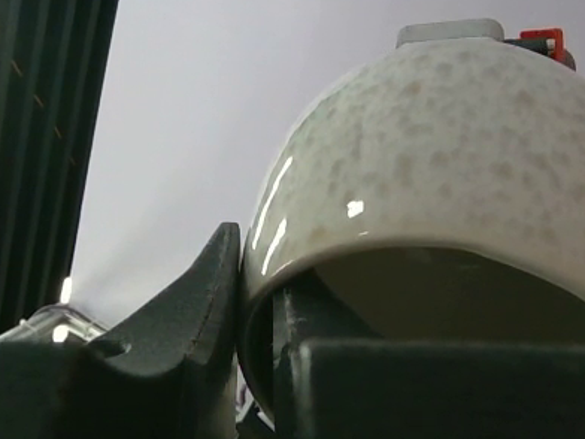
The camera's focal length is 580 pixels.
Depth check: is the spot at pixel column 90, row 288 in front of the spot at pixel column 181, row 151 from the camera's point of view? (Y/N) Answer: N
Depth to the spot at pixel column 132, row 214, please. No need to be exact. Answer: 39 inches
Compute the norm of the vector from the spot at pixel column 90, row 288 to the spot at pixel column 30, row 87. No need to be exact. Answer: 68 inches
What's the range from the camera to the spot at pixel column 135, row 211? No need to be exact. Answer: 39 inches
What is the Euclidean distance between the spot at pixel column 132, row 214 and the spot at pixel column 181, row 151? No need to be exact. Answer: 6 inches
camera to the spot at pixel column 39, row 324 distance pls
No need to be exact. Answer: 43 inches
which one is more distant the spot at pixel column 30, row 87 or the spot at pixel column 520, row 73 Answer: the spot at pixel column 30, row 87
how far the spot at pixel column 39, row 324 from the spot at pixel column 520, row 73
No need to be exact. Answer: 44 inches
